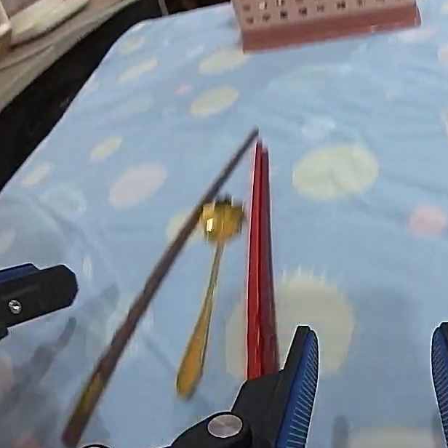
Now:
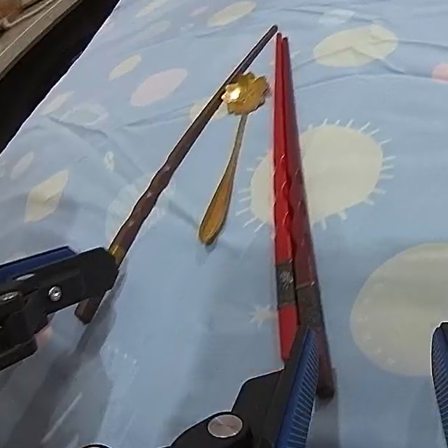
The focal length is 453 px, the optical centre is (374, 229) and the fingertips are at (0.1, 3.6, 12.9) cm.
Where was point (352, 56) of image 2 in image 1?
[331, 186]
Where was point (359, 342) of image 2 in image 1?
out of view
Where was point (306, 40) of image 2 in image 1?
[286, 156]
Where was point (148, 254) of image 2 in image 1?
[127, 395]
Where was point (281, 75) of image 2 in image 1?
[259, 200]
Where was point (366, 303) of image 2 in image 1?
out of view
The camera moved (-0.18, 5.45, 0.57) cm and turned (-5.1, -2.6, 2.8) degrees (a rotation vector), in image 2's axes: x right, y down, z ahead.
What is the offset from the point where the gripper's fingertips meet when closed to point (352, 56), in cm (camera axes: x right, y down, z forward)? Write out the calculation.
Match in image 1: (331, 186)
Lens distortion: too large to triangulate
Depth by eye ~ 25.2 cm
Right of the camera ~ -1.3 cm
Down from the camera ~ -10.2 cm
From the fingertips = (right, down, depth) - fingertips = (-1.3, -10.2, 25.2) - (0.1, 3.6, 12.9) = (-1.4, -13.8, 12.3) cm
If I closed now, would that point be between the fingertips? no
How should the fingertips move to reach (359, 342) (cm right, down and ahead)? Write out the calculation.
Match in image 1: out of view, so can't triangulate
Depth by eye ~ 14.2 cm
Right of the camera = (x - centre x) * depth / focal length = (359 - 374) * 14.2 / 453 = -0.5 cm
Down from the camera = (y - centre y) * depth / focal length = (342 - 229) * 14.2 / 453 = 3.5 cm
From the fingertips = (right, down, depth) - fingertips = (-0.5, 3.5, 14.2) - (0.1, 3.6, 12.9) = (-0.6, -0.1, 1.3) cm
If I closed now, would that point be between the fingertips? maybe
